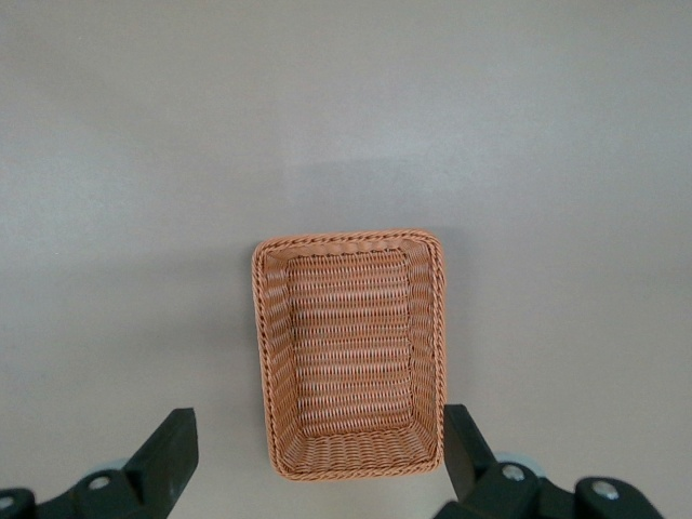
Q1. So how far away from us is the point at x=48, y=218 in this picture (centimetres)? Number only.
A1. 58.2

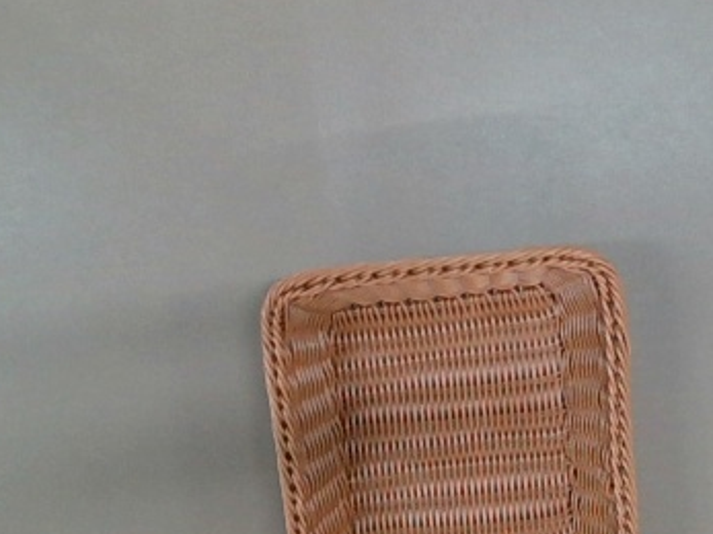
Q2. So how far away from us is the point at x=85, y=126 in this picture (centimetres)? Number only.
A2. 61.4

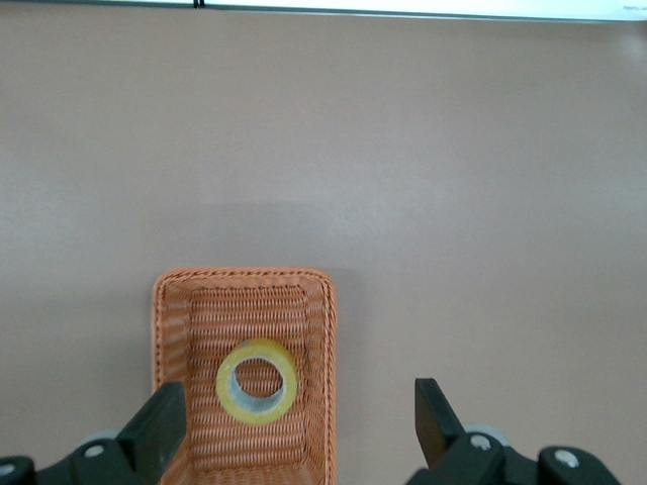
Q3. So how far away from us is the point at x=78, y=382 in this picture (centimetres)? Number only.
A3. 55.9

